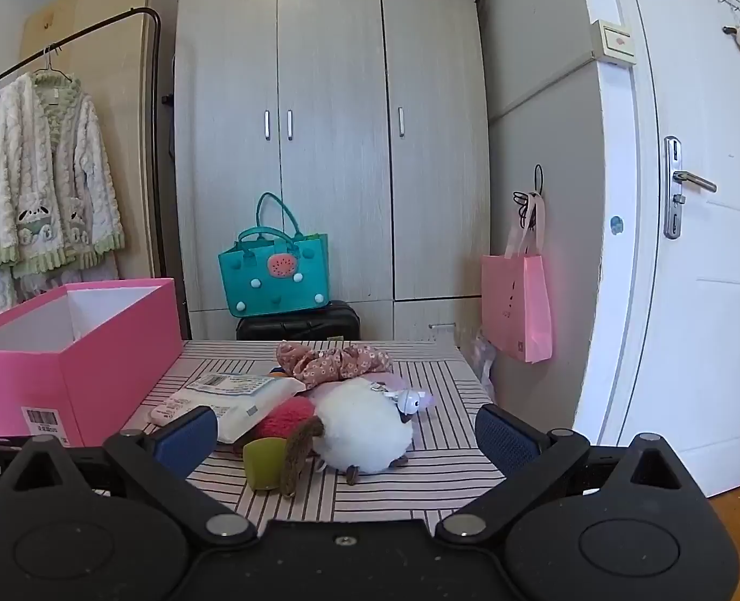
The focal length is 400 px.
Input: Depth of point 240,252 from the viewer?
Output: 106.6 centimetres
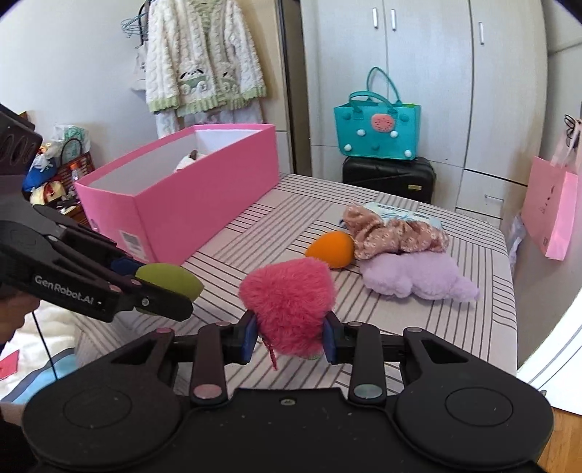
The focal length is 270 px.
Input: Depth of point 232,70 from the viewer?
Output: 103.2 centimetres
